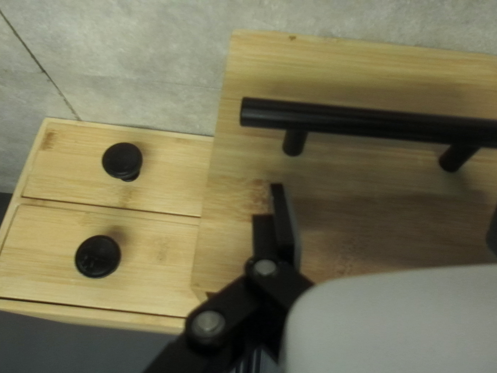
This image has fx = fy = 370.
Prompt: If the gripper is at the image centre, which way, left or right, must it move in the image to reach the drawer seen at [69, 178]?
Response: Left

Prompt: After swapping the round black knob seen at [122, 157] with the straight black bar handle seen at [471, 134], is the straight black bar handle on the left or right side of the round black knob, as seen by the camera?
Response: Left

